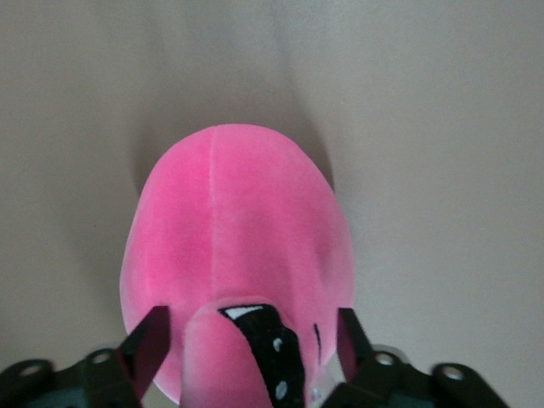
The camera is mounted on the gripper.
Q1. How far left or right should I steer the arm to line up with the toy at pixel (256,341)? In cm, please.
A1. Right by 0.3 centimeters

